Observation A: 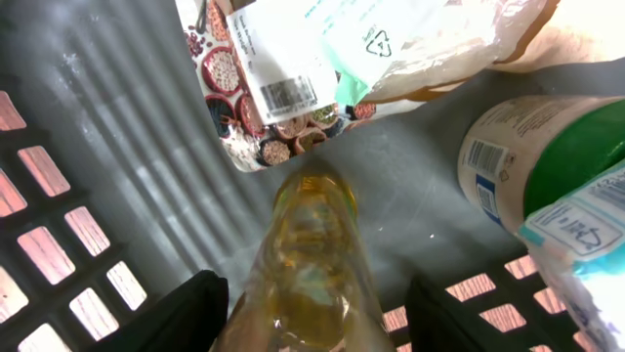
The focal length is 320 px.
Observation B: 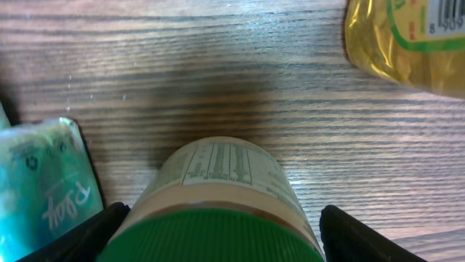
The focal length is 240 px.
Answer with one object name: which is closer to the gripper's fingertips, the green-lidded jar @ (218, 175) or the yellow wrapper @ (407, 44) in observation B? the green-lidded jar
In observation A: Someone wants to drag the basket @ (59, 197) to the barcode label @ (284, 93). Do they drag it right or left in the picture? right
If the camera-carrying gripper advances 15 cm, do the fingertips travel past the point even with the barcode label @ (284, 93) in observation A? yes
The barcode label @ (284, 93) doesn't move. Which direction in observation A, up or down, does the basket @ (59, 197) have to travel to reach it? up
